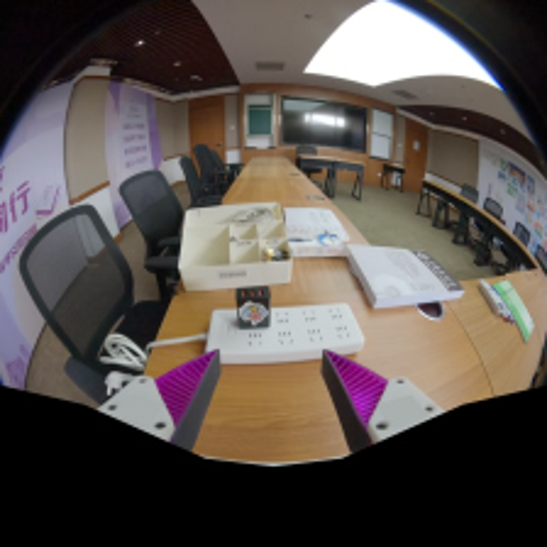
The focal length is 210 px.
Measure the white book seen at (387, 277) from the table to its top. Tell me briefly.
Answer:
The white book seen at (387, 277) stands 3.0 cm high.
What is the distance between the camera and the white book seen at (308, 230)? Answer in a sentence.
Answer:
The white book seen at (308, 230) lies at roughly 60.5 cm from the camera.
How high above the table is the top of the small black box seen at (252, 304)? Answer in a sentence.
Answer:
The top of the small black box seen at (252, 304) is 8.4 cm above the table.
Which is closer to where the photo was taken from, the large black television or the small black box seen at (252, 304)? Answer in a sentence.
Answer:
Between the small black box seen at (252, 304) and the large black television, the nearer to the camera turns out to be the small black box.
